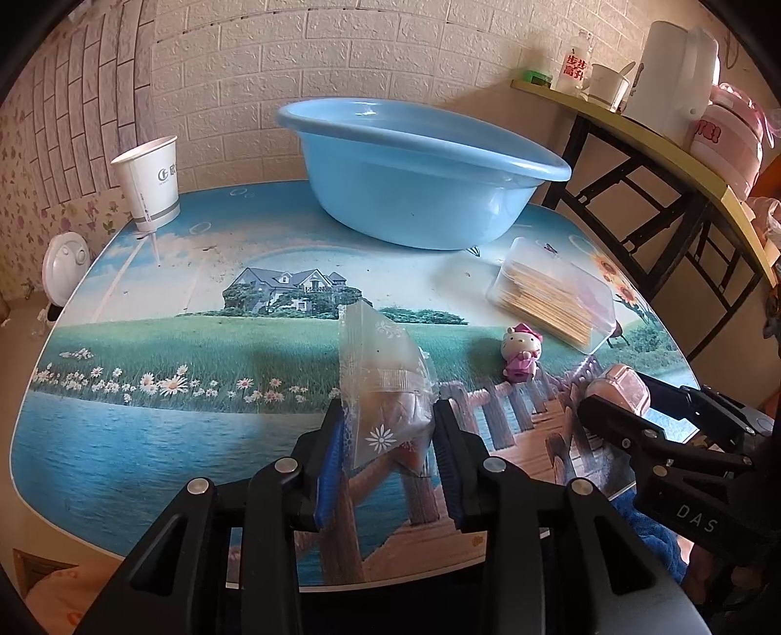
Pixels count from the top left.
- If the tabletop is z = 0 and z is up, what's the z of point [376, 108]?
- 8.7 cm.
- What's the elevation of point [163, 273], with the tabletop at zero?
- 0.0 cm.
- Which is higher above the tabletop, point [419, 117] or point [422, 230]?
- Point [419, 117].
